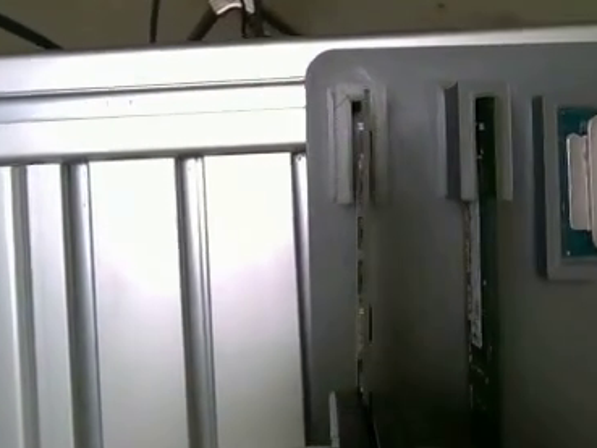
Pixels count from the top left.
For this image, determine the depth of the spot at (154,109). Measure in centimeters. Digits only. 21.8
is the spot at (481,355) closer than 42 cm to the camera Yes.
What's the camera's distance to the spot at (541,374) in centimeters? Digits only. 20.8
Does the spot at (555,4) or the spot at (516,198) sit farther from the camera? spot at (555,4)
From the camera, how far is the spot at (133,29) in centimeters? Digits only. 106.3
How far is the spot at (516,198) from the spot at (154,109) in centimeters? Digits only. 12.5
